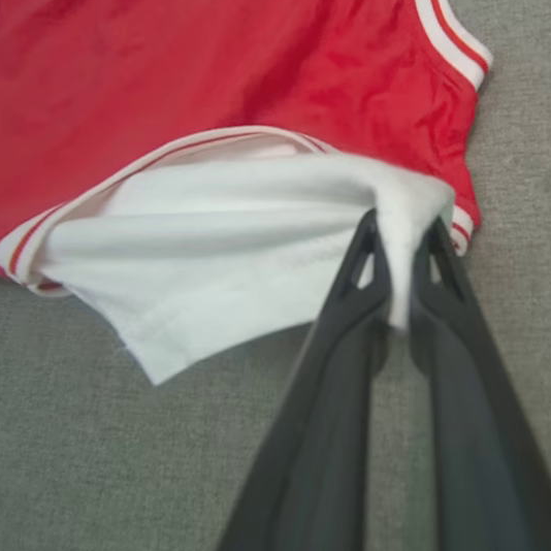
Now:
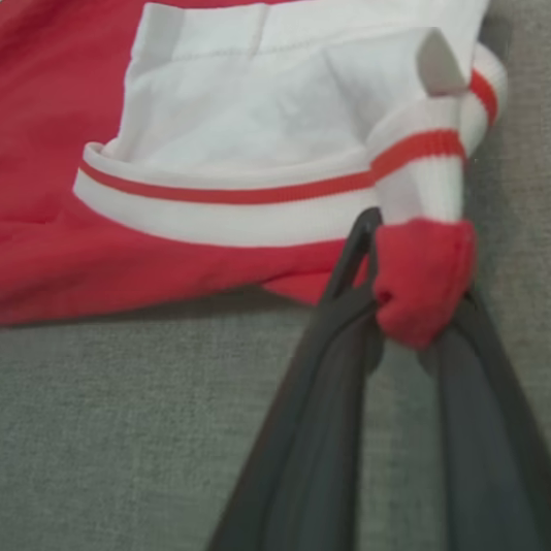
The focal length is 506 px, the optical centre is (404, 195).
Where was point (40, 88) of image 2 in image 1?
[52, 153]
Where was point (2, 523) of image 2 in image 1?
out of view
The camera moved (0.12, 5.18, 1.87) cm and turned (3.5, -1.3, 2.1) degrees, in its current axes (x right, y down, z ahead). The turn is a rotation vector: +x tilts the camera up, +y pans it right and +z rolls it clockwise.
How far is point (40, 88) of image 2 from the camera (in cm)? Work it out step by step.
In image 1: (52, 153)
Lens distortion: small
Without the rotation = (52, 153) rotated by (-3.5, 1.3, -2.1) degrees = (69, 197)
Parallax in y = 197 - 88 = 109 px
Pixels from centre = 197 - 195 = 2 px
Depth = (focal length * move down - pixels from centre * move ahead) / parallax = (506 * 5.18 - 2 * 1.87) / 109 = (2621.08 - 3.74) / 109 = 2617.34 / 109 = 24.0 cm
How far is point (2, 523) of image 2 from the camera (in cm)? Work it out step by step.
In image 1: out of view, so can't triangulate
Depth by eye ~ 13.7 cm
